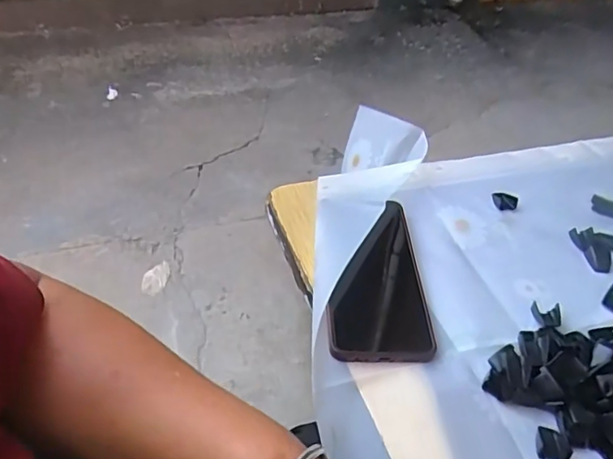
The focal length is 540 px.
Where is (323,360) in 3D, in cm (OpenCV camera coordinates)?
(1.1, 9.2, 38.1)

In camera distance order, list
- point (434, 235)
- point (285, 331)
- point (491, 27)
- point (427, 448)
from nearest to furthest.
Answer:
1. point (427, 448)
2. point (434, 235)
3. point (285, 331)
4. point (491, 27)

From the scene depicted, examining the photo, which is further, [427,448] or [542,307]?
[542,307]

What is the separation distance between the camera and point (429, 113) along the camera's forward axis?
4.788ft

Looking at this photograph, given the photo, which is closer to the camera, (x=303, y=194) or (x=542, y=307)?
(x=542, y=307)

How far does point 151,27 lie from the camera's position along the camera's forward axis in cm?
152.7

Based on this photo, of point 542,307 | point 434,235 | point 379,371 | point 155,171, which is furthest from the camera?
point 155,171

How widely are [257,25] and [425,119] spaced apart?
57.9cm

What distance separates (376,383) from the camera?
379 millimetres

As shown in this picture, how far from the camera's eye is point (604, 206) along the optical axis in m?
0.54

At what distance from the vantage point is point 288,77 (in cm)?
146.5

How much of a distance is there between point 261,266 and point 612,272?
673 mm

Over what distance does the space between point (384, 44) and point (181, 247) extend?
0.94m

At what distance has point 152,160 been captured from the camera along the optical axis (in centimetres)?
121.5

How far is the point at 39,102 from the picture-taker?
1283 mm

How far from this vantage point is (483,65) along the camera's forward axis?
157.2cm

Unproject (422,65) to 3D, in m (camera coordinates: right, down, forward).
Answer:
(0.341, -0.485, 1.607)

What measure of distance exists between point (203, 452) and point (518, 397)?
22.1 cm

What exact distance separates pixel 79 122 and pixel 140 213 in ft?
1.07

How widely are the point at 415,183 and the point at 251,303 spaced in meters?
0.54

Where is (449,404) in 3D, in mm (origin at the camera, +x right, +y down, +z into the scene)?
(96, 117, 366)

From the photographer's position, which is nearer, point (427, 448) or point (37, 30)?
point (427, 448)

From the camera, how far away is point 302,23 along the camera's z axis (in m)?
1.63
